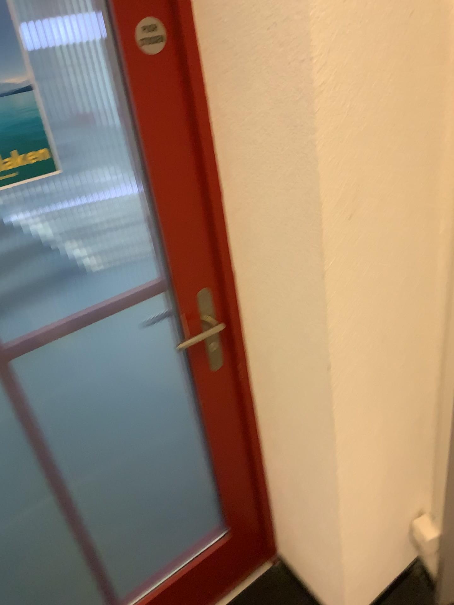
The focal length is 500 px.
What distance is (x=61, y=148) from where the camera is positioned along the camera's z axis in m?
0.92

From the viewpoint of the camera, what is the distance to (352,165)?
83 centimetres

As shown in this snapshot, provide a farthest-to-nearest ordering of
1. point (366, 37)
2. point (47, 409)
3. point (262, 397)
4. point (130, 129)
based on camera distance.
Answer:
point (262, 397)
point (47, 409)
point (130, 129)
point (366, 37)

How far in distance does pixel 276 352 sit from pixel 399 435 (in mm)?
419

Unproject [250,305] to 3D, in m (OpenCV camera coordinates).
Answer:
(0.06, 0.02, 1.14)

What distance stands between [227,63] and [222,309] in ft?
1.80

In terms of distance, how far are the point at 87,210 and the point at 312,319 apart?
1.41 meters

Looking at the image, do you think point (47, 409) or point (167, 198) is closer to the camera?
point (167, 198)

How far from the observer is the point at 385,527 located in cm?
139

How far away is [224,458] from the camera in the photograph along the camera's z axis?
1.41 m

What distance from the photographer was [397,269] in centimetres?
102

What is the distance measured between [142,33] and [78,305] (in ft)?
2.40

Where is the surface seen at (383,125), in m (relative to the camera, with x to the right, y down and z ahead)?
(0.27, -0.29, 0.85)

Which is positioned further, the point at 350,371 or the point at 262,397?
the point at 262,397

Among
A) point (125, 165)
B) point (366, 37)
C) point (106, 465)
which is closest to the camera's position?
point (366, 37)

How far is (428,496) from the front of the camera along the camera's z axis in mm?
1438

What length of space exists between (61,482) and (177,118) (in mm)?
841

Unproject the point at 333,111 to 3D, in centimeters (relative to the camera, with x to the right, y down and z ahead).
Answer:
(16, -28, 77)

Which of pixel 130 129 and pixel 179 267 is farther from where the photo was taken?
pixel 179 267

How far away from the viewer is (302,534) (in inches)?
55.7

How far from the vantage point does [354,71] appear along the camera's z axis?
77 cm

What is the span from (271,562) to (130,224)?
4.58 feet

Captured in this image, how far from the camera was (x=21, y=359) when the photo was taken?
3.36 ft
